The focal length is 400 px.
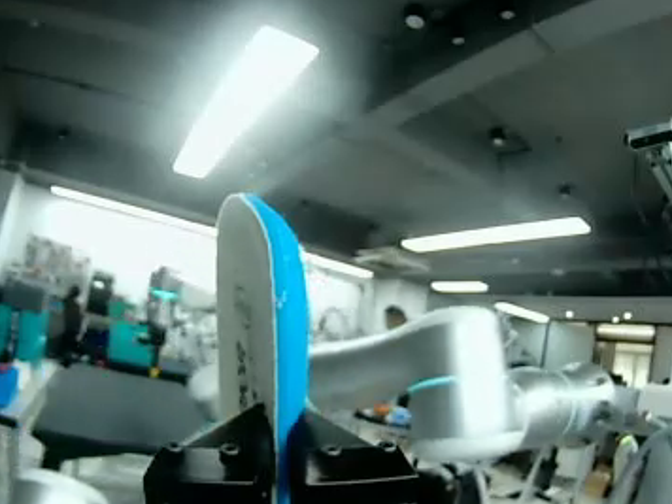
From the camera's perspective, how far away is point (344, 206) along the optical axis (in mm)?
4809

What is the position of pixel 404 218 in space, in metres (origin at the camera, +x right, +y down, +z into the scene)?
(0.830, -0.406, 4.736)

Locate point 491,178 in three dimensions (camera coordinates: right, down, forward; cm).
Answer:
(137.7, -64.2, 328.3)

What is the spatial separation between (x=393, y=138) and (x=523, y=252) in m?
2.86

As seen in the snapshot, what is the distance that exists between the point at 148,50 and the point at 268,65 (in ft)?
4.49

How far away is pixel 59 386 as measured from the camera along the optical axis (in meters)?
1.44

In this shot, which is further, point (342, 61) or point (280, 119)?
point (280, 119)

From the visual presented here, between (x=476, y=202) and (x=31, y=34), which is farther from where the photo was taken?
(x=476, y=202)

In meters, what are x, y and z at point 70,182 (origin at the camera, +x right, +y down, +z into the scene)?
(-3.058, -0.860, 3.870)

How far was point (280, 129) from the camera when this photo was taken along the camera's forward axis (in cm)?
337.9

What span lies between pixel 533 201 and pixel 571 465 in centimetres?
255.8

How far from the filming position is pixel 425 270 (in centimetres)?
544.0

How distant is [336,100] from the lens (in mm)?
2921

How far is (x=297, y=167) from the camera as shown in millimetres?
3570

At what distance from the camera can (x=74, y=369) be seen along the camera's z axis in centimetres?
187.1

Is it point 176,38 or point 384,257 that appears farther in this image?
point 384,257

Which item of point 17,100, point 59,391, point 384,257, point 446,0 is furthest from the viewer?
point 384,257

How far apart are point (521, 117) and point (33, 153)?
5110 millimetres

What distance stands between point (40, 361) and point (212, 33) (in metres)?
2.32

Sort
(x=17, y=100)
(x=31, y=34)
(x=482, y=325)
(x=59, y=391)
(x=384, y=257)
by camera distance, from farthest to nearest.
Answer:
(x=384, y=257)
(x=17, y=100)
(x=31, y=34)
(x=59, y=391)
(x=482, y=325)

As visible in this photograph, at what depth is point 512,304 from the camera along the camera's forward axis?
530.7cm

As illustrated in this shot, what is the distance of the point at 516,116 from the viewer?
2587 mm

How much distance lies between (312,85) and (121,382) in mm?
2400
